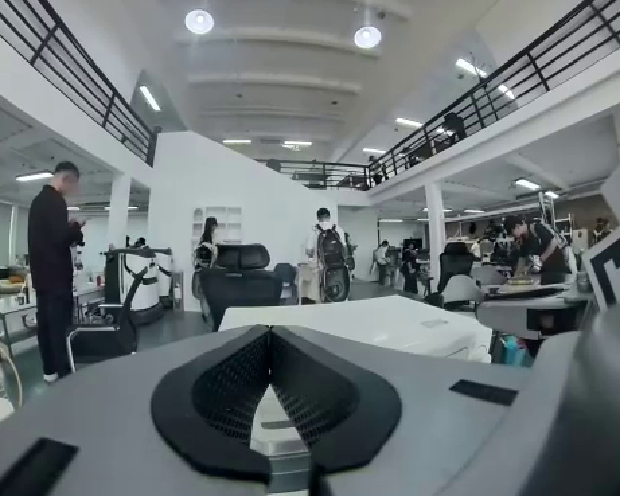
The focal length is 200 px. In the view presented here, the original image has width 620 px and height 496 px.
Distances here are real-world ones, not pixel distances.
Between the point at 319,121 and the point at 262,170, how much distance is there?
4527 mm

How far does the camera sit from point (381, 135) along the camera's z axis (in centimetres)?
692.3

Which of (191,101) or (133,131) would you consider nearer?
(133,131)

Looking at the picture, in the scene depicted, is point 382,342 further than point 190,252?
No

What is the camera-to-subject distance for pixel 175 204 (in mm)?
3398

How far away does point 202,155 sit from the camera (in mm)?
3552

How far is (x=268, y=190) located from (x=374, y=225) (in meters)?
4.650

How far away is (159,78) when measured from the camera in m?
2.952

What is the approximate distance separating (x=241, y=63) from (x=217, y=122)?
2.714 metres

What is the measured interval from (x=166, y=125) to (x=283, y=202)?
525.7cm

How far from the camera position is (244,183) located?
3.788m

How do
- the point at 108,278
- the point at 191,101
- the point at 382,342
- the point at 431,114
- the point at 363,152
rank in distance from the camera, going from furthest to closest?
the point at 363,152
the point at 431,114
the point at 191,101
the point at 108,278
the point at 382,342

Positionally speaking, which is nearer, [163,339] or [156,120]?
[163,339]

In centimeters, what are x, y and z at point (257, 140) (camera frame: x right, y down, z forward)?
(-203.6, -440.9, 735.4)

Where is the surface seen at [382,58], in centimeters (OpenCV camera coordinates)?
(230.5, -513.2, 423.7)

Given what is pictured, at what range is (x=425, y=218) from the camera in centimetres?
754.5

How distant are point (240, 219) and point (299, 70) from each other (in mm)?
4748

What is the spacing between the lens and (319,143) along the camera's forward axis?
812.0 cm

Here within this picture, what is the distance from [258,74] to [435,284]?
6.864 m

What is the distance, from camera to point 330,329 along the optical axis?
32.9 cm

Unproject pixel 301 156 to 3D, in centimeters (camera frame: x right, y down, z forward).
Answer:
(-26.5, -404.2, 843.9)

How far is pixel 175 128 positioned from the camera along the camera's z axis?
5.074m

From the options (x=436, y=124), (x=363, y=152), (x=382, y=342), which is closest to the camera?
(x=382, y=342)
